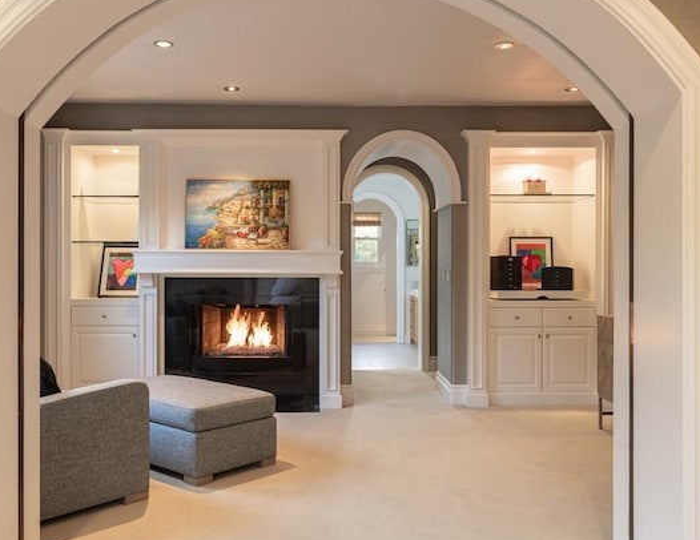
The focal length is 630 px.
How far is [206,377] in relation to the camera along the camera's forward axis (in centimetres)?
534

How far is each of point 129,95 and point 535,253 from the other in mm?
3868

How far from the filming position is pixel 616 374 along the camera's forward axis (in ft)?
8.15

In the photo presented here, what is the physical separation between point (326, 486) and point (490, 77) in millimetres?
3109

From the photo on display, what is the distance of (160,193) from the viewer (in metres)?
5.30

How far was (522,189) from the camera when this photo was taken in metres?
6.07

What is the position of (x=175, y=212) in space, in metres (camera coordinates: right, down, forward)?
(-1.50, -0.50, 5.35)

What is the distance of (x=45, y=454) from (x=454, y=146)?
404 centimetres

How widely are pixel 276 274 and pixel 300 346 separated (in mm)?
648

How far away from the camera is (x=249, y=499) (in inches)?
128

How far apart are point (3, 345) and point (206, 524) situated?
1314 millimetres

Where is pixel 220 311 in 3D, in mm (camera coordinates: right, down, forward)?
(-1135, 366, 5471)

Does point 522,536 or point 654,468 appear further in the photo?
point 522,536

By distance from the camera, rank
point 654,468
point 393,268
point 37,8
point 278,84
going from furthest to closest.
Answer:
1. point 393,268
2. point 278,84
3. point 654,468
4. point 37,8

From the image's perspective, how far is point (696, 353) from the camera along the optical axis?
2.06m

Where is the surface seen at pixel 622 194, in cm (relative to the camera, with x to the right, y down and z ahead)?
(103, -29, 245)

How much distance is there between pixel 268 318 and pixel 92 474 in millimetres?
2635

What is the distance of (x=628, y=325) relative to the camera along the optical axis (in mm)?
2417

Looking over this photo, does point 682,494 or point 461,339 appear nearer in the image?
point 682,494

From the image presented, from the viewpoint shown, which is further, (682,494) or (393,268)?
(393,268)

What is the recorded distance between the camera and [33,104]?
7.55 feet

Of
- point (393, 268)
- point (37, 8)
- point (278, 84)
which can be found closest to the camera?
point (37, 8)

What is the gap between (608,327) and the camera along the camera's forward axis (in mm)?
4412
